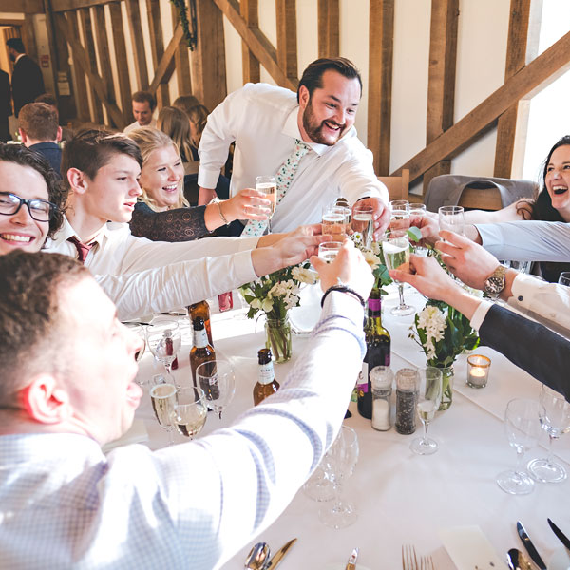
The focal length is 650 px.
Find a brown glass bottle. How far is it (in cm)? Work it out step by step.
Location: (200, 352)
Opposite edges: (199, 316), (206, 396)
Size in the image = sqrt((206 - 199)^2 + (396 - 316)^2) = 80 px
True size ≈ 17.9 cm
Distance = focal length * true size / size in the image = 650 * 17.9 / 80 = 145.4 cm
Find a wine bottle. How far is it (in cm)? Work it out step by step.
Location: (372, 353)
Opposite edges: (365, 417), (377, 289)
Size in the image = sqrt((377 - 365)^2 + (417 - 289)^2) = 129 px
True size ≈ 26.5 cm
Distance = focal length * true size / size in the image = 650 * 26.5 / 129 = 133.5 cm
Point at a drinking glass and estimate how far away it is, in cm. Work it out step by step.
Location: (339, 476)
Opposite edges: (336, 528), (345, 426)
Size in the image = sqrt((345 - 336)^2 + (528 - 426)^2) = 102 px
True size ≈ 16.8 cm
Distance = focal length * true size / size in the image = 650 * 16.8 / 102 = 107.1 cm
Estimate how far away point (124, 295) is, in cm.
155.4
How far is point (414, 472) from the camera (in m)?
1.144
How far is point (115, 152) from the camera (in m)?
1.741
